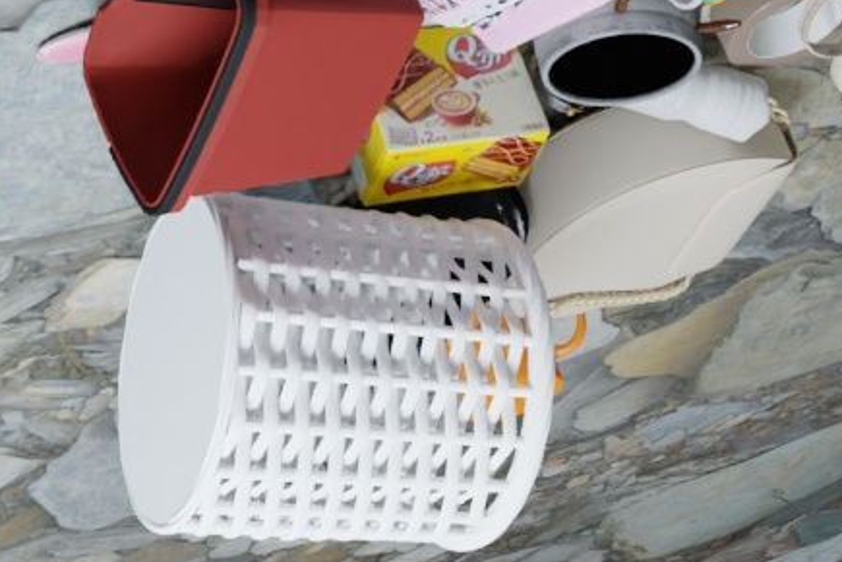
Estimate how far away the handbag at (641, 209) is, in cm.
123.4
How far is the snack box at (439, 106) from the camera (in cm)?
103.6
